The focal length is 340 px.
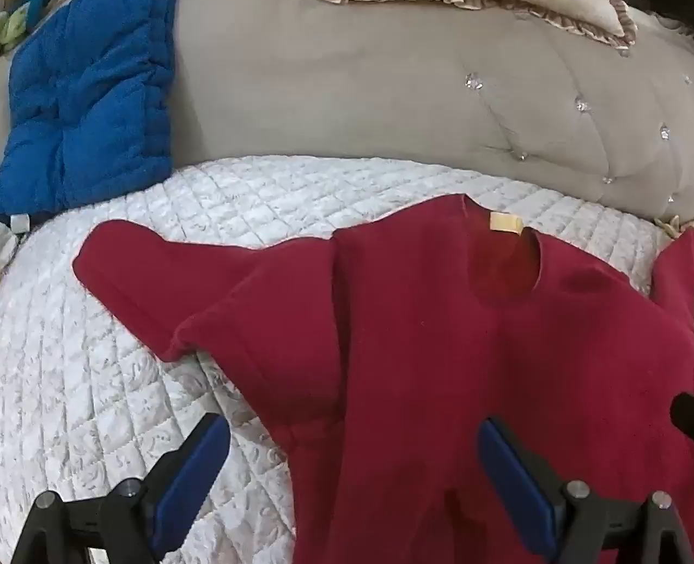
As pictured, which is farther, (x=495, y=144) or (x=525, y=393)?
(x=495, y=144)

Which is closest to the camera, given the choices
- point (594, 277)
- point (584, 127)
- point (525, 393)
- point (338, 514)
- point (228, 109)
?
point (338, 514)

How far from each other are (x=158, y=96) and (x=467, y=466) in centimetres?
55.9

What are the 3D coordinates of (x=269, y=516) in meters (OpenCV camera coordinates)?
(-0.041, 0.117, 0.136)

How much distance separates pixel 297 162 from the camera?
1.481 feet

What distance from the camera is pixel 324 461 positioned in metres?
0.14

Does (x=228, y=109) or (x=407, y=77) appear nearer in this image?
(x=407, y=77)

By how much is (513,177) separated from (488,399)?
379 millimetres

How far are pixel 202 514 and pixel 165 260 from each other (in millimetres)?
214

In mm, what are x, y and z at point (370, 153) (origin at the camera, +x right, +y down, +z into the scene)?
(32, -185, 456)

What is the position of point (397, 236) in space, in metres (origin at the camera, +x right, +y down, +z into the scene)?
(0.037, -0.034, 0.246)

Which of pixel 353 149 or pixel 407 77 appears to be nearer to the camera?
pixel 407 77

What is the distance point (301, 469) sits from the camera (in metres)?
0.14

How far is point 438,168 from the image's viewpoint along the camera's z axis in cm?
42.1

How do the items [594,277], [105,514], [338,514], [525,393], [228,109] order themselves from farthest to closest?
[228,109] > [594,277] > [525,393] > [338,514] > [105,514]

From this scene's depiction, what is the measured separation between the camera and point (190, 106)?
0.46 metres

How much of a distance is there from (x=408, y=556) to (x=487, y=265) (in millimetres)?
209

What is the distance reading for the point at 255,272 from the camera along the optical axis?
19.5cm

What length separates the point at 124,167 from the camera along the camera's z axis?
0.39 m

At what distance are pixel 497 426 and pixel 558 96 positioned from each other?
44.8cm

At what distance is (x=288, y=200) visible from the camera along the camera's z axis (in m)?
0.36

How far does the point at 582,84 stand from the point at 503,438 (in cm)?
47.3

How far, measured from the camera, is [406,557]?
101 mm
